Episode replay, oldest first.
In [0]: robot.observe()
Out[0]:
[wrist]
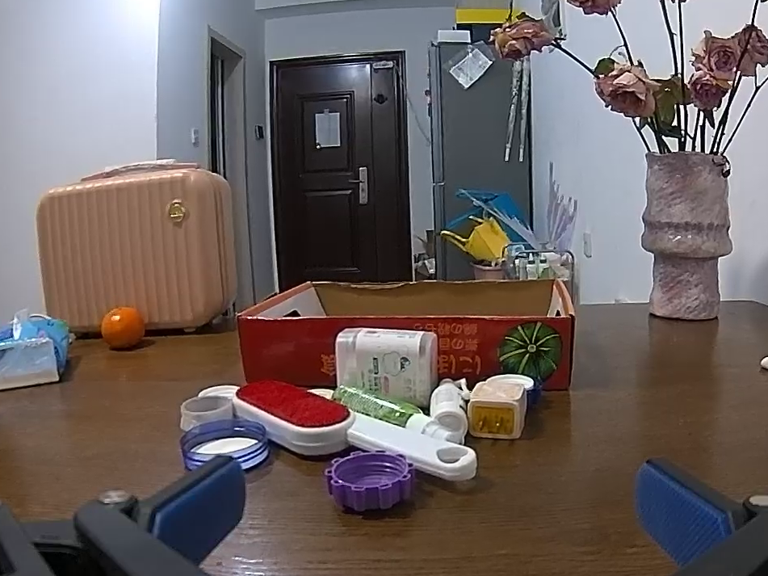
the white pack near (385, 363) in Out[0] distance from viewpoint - 20.1 inches
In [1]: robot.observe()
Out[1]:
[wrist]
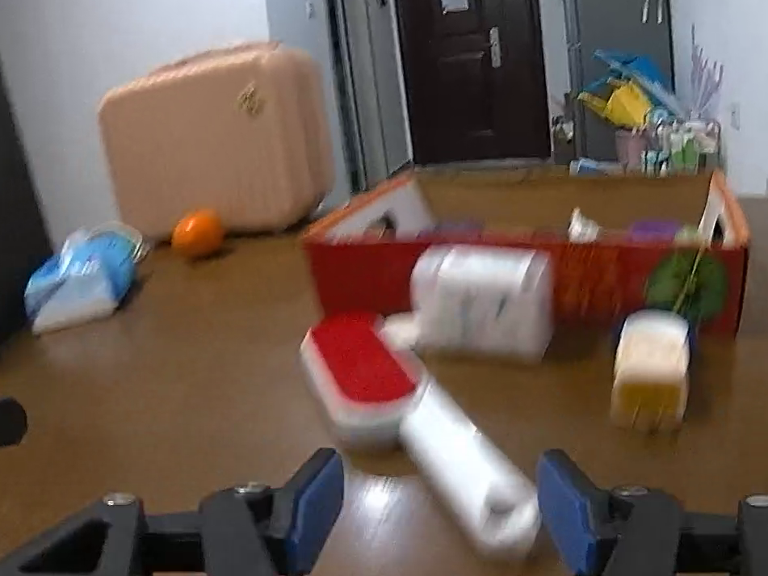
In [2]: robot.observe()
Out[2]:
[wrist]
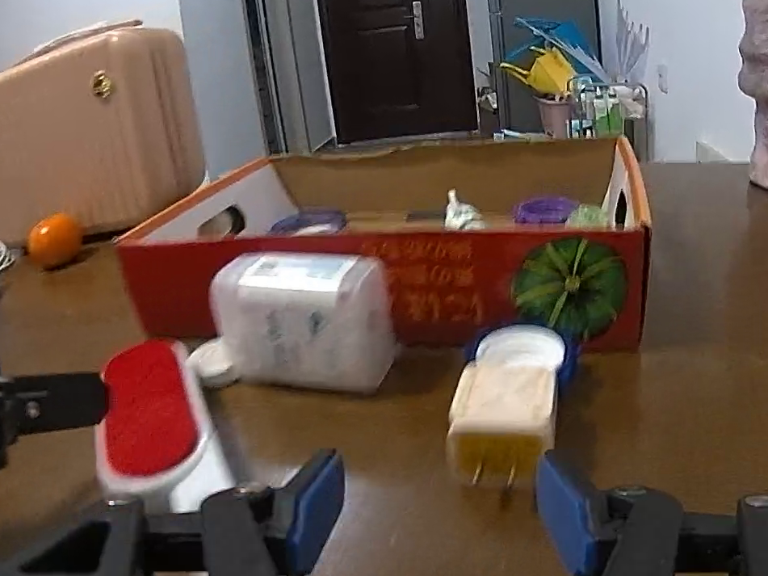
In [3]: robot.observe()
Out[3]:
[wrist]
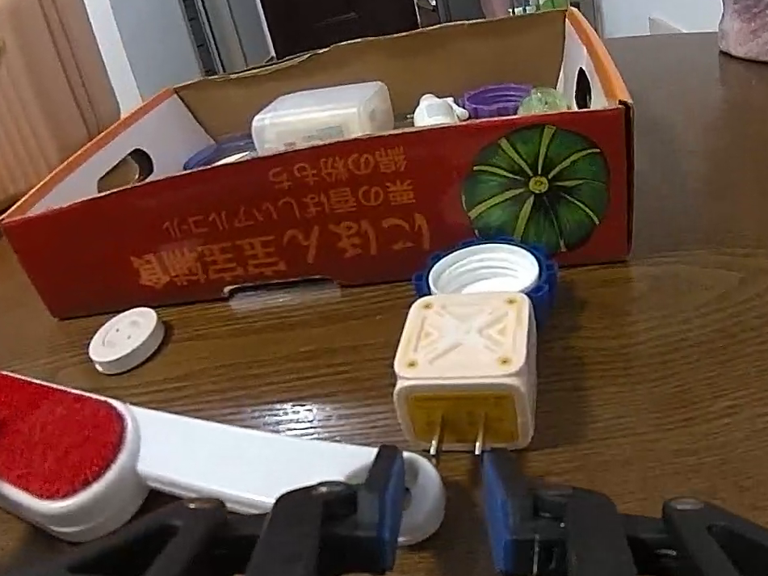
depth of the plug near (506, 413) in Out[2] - 8.9 inches
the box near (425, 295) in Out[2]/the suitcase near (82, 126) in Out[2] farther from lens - the suitcase
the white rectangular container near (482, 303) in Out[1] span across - 3.7 inches
